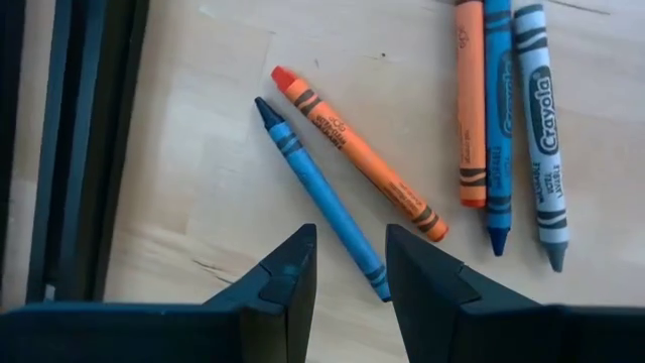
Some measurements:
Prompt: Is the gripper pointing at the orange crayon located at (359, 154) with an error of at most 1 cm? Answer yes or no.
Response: No

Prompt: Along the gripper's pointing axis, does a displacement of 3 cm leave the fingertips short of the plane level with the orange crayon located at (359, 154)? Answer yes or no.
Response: No

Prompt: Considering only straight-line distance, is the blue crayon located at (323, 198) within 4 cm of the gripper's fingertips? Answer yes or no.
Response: Yes

